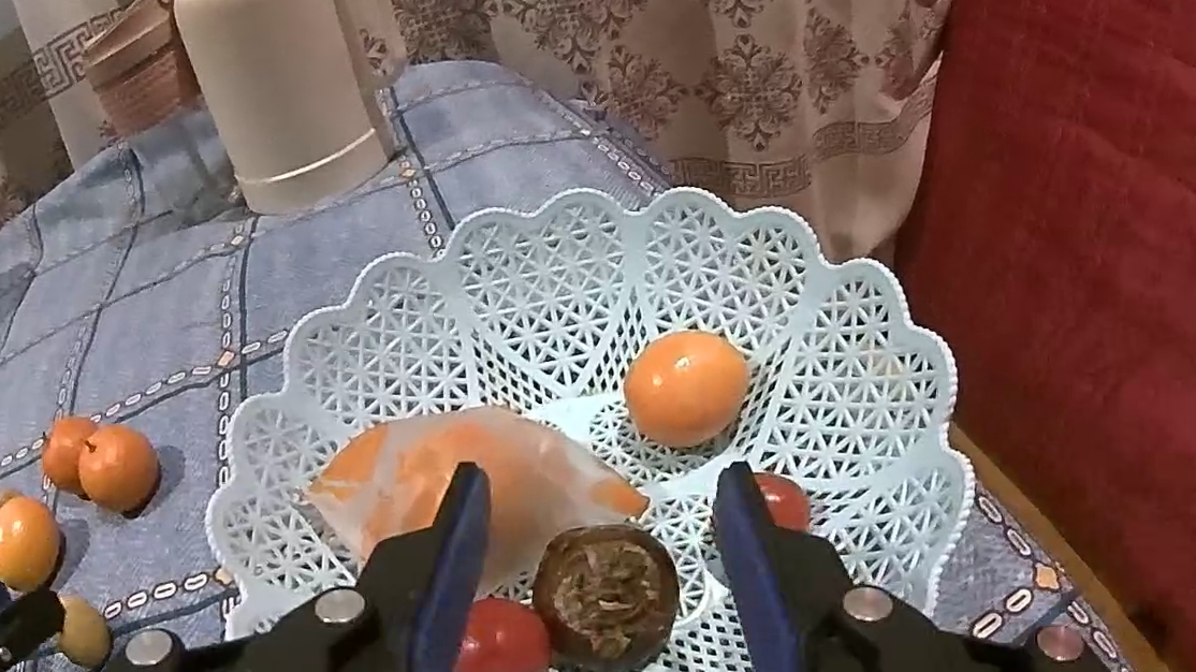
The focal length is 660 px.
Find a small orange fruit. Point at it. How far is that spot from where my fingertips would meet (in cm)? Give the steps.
Where the fingertips would meet: at (602, 496), depth ≈ 12.9 cm
Small orange fruit: at (685, 386), depth ≈ 20.8 cm
Forward = object depth − fingertip depth = 20.8 − 12.9 = 7.9 cm
Right of the fingertips ≈ 2.7 cm
Down from the fingertips ≈ -1.4 cm
Total distance = √(forward² + right² + down²) = √(7.9² + 2.7² + (-1.4)²) = 8.5 cm
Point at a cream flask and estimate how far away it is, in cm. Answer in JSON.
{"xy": [276, 41], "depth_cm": 35.9}
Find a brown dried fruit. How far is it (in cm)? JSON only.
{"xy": [604, 592], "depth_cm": 16.3}
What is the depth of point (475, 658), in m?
0.147
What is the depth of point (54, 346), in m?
0.342
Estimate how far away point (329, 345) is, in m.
0.226
